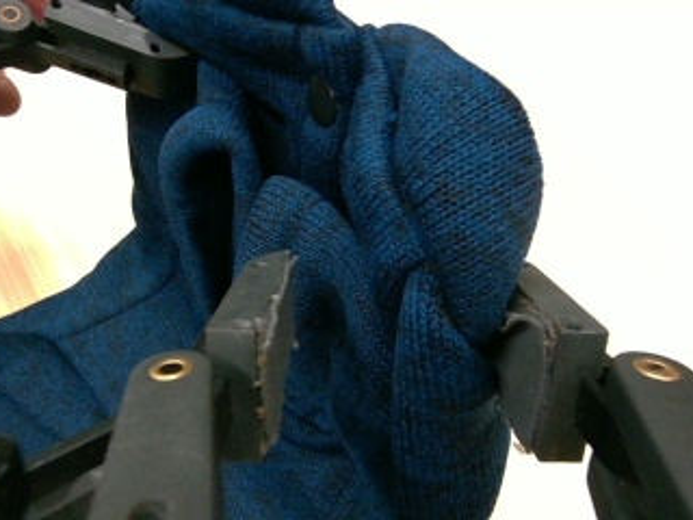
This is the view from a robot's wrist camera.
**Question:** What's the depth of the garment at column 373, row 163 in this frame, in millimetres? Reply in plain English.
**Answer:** 102 millimetres or so.

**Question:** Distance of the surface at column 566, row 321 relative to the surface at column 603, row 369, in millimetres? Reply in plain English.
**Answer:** approx 9 millimetres

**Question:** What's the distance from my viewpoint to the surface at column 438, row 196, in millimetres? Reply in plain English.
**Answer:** The depth is 88 millimetres.

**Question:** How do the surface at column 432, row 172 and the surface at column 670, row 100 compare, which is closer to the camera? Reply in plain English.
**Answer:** the surface at column 432, row 172

